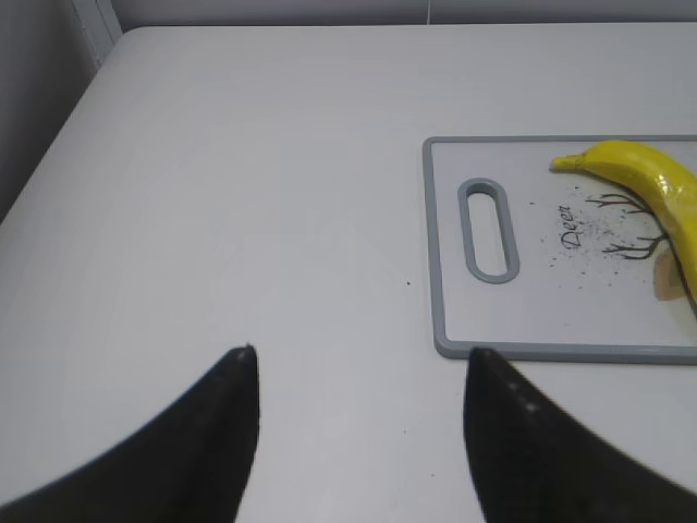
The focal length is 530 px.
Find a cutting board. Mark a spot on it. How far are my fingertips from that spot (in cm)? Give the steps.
Where the fingertips would meet: pixel (361, 389), depth ~ 12.0 cm
Cutting board: pixel (447, 251), depth ~ 42.3 cm
Forward = object depth - fingertip depth = 42.3 - 12.0 = 30.3 cm
Right of the fingertips ~ 7.3 cm
Down from the fingertips ~ -2.8 cm
Distance = sqrt(forward**2 + right**2 + down**2) = sqrt(30.3**2 + 7.3**2 + (-2.8)**2) = 31.3 cm
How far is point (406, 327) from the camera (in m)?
0.385
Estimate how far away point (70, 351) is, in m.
0.383
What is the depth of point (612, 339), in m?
0.367
